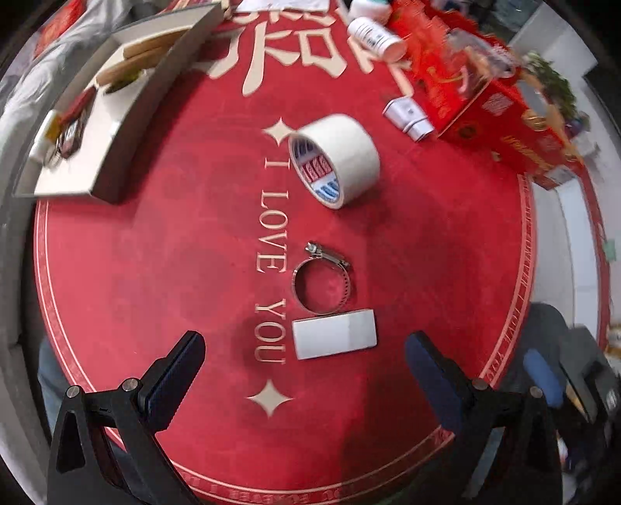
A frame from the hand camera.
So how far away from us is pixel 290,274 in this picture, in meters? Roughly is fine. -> Approximately 0.15 m.
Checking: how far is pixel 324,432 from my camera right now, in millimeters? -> Close to 138 mm.
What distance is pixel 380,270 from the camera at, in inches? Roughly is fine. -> Roughly 6 in from the viewpoint.
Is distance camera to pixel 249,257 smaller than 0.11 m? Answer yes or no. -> No.
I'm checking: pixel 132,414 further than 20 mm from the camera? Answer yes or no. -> Yes.
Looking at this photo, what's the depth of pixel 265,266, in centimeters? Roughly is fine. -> The depth is 15 cm.
